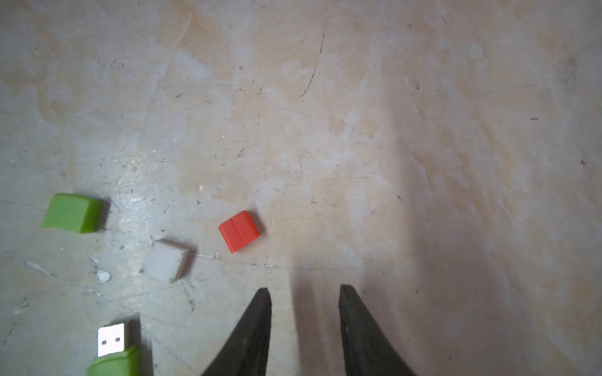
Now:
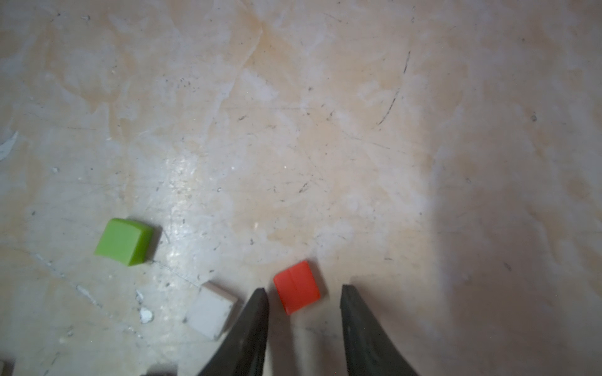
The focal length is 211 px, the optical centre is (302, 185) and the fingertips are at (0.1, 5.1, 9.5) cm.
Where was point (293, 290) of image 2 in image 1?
[236, 235]
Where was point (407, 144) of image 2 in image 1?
[325, 111]
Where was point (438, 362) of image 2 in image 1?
[352, 272]
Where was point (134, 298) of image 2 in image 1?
[89, 263]
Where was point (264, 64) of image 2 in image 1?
[196, 45]
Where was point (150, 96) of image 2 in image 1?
[82, 77]
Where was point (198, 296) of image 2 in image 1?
[151, 250]
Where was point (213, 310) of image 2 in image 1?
[166, 259]
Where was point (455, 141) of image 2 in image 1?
[361, 107]
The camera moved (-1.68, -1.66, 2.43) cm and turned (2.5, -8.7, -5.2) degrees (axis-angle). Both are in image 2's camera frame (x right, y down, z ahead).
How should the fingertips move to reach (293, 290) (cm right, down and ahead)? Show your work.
Same point in image 1: (236, 235)
Lens distortion: small
With the camera's turn undone = (236, 235) rotated by (-2.5, 8.7, 5.2) degrees = (265, 238)
Shift in y = 238 - 290 = -52 px
Pixels from centre = 238 - 185 = 53 px
Depth = (focal length · move down - pixels from centre · move ahead) / shift = (211 · (-1.66) - 53 · 2.43) / (-52) = (-350.26 - 128.79) / (-52) = -479.05 / (-52) = 9.2 cm
Right of the camera ≈ -0.4 cm
Down from the camera ≈ 4.3 cm
From the fingertips = (right, down, depth) - fingertips = (-0.4, 4.3, 9.2) - (0.1, 5.1, 9.5) = (-0.5, -0.8, -0.3) cm
Between the fingers? yes
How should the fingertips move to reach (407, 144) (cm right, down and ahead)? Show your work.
Same point in image 1: (325, 111)
Lens distortion: small
With the camera's turn undone = (325, 111) rotated by (-2.5, 8.7, 5.2) degrees = (364, 123)
Shift in x = 364 - 407 = -43 px
Pixels from centre = 364 - 302 = 62 px
Depth = (focal length · move right - pixels from centre · move ahead) / shift = (211 · (-1.68) - 62 · 2.43) / (-43) = (-354.48 - 150.66) / (-43) = -505.14 / (-43) = 11.7 cm
Right of the camera ≈ 5.8 cm
Down from the camera ≈ -2.1 cm
From the fingertips = (right, down, depth) - fingertips = (5.8, -2.1, 11.7) - (0.1, 5.1, 9.5) = (5.7, -7.2, 2.2) cm
Between the fingers? no
